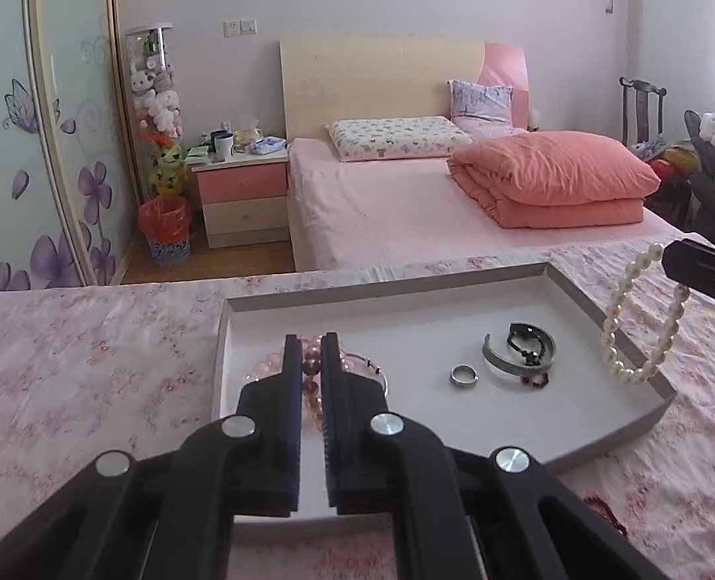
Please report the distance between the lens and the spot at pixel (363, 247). 114 cm
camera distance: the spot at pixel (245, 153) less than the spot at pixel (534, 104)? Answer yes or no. yes
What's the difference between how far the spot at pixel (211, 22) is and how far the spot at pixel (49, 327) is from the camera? 134 cm
